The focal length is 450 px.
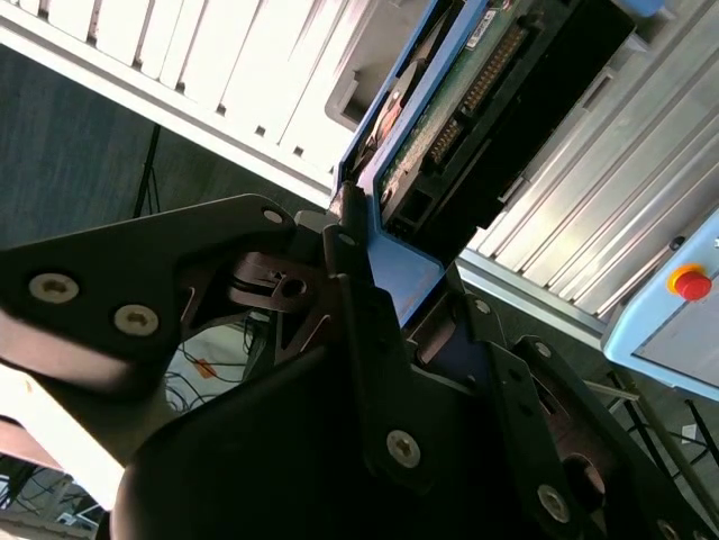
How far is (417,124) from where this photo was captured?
5.80 inches

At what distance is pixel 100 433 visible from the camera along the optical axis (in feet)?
0.21

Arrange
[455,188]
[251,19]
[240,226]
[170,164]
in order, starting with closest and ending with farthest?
[240,226]
[455,188]
[251,19]
[170,164]

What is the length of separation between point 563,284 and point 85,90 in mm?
1282

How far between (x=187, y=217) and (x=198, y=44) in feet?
1.17

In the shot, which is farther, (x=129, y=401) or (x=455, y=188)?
(x=455, y=188)

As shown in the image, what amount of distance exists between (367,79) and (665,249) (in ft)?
1.22

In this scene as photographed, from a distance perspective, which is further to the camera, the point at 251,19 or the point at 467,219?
the point at 251,19

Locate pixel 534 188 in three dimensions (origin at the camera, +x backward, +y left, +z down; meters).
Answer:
(-0.447, -0.177, -0.079)

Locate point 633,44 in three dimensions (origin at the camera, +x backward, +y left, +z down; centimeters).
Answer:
(-34.4, -21.5, -17.4)

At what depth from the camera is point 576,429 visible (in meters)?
0.10

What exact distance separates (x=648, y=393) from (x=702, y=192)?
5.609 ft

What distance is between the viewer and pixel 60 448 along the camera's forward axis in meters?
0.07

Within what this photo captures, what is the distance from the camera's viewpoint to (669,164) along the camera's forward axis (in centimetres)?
43.2

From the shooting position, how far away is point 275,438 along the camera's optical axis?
65 mm

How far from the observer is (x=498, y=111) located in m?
0.11

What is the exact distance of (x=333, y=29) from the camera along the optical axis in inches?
14.74

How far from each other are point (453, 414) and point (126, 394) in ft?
0.19

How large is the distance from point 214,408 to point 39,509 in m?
2.76

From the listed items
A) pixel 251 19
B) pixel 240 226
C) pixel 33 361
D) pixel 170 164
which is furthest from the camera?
pixel 170 164

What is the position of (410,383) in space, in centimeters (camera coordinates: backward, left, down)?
(-8.0, -0.9, 2.1)

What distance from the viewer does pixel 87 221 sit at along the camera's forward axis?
4.596 feet

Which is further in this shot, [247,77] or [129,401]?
[247,77]
